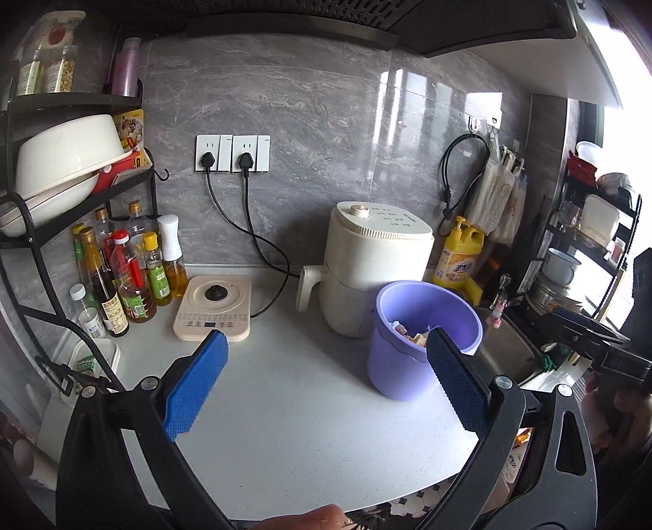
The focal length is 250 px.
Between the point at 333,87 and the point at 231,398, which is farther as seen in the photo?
the point at 333,87

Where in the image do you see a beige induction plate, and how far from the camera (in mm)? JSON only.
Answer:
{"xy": [214, 308], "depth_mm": 523}

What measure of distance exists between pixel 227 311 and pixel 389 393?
37.7cm

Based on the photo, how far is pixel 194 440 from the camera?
27.7cm

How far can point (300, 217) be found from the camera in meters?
0.624

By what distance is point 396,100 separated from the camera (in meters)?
0.514

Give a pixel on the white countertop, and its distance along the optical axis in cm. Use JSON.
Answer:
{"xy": [294, 391], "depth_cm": 40.2}

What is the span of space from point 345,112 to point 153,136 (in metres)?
0.463

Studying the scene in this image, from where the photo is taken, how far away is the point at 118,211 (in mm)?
485

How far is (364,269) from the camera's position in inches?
17.78

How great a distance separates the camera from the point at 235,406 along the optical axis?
1.161 ft

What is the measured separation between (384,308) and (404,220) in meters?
0.195

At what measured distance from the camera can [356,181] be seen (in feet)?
1.984

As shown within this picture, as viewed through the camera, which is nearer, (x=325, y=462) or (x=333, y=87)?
(x=325, y=462)

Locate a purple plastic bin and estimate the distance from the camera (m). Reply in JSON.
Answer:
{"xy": [401, 359], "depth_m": 0.341}

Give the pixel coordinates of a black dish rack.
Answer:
(32, 239)

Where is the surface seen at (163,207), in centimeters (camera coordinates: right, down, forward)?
(-40.8, -13.6, 52.7)

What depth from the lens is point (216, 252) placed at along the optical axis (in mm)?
620

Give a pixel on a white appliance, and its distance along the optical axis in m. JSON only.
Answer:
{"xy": [373, 265], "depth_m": 0.446}

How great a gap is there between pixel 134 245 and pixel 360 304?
501 mm

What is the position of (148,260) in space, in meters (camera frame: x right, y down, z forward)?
(-0.403, -0.003, 0.468)

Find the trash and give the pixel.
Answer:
(412,334)

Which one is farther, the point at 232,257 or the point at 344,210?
the point at 232,257
